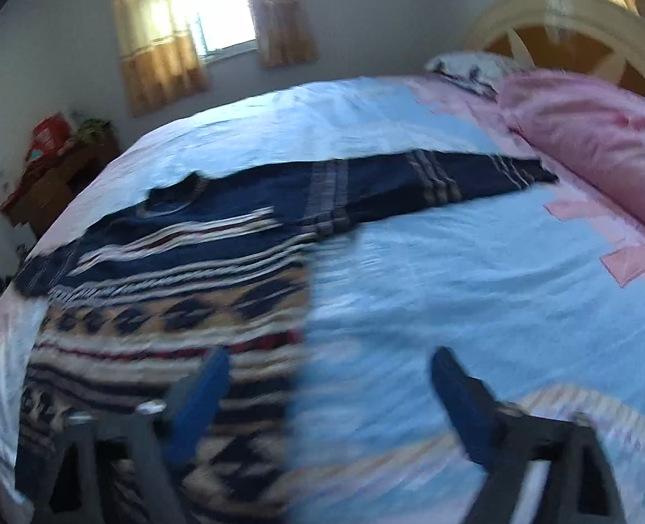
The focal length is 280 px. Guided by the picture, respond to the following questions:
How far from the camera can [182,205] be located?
0.403m

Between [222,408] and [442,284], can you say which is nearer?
[222,408]

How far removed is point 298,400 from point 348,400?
34 mm

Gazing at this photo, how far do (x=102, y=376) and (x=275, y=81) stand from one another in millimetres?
2170

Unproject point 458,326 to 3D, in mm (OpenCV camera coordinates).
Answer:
(102, 48, 189)

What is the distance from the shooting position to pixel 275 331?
0.699 ft

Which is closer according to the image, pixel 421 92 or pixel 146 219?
pixel 146 219

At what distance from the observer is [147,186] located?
55.9 centimetres

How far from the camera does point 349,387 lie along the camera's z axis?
176 mm

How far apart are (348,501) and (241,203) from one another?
0.353m

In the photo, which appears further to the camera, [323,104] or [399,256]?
[323,104]

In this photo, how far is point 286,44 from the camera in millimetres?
1543

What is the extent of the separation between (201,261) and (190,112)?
7.189 feet

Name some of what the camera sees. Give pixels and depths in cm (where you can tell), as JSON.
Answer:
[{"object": "sweater", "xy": [197, 250], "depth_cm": 31.0}, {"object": "pink quilt", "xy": [609, 140]}]

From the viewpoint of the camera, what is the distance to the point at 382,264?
254mm

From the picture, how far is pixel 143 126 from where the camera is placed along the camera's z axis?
6.089 feet

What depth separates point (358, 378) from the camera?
180 mm

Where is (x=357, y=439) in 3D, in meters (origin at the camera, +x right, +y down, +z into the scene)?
(0.022, 0.111, 0.150)
